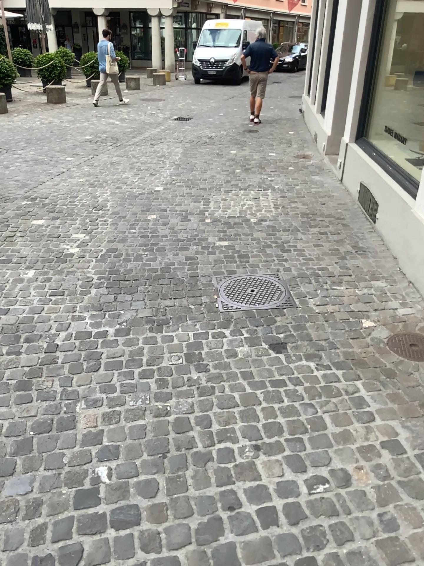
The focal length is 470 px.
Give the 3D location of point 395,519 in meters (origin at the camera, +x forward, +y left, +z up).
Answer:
(1.68, -0.66, -0.87)

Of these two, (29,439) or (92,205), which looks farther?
(92,205)

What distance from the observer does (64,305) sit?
3098 mm

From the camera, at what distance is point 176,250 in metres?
3.92

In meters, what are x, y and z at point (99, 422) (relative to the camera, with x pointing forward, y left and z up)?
(2.13, 0.51, -0.66)

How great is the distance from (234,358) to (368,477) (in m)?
0.94

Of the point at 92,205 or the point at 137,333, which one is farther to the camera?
the point at 92,205

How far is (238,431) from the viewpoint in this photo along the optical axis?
2.08 meters

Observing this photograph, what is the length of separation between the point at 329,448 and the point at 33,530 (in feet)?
3.89

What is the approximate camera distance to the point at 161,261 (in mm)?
3725

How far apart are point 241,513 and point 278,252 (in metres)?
2.45

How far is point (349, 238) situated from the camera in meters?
4.10

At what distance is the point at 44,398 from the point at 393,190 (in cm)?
313

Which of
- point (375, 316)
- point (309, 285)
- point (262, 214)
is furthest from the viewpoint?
point (262, 214)

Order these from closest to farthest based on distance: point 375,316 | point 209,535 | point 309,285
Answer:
1. point 209,535
2. point 375,316
3. point 309,285

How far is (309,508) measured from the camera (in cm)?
172

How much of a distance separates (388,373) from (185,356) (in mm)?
1082

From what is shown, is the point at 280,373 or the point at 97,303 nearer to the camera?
the point at 280,373

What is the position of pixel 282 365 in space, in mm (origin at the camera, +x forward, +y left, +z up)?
(2523, -385, -473)

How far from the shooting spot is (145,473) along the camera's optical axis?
1.87m

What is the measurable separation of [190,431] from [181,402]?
0.20 m

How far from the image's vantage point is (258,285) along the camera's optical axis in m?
3.35

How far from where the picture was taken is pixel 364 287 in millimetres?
3305
